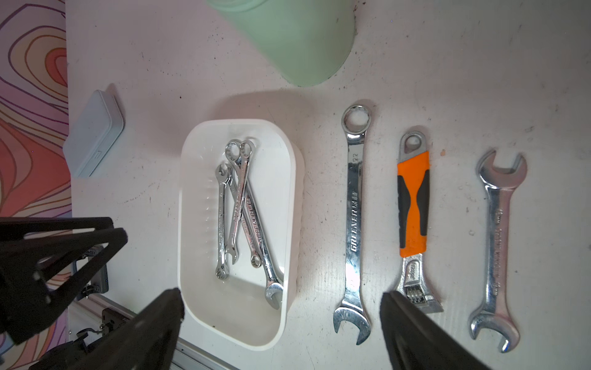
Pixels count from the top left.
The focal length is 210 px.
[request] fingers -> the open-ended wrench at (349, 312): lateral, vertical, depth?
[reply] Right by 7.4 centimetres, down by 15.2 centimetres and forward by 9.7 centimetres
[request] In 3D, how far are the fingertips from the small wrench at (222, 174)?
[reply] 26.1 centimetres
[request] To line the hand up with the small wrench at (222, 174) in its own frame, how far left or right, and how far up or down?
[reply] Left by 10.4 centimetres and down by 4.4 centimetres
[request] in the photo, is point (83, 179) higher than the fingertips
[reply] Yes
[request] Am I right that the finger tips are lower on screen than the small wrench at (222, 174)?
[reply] Yes
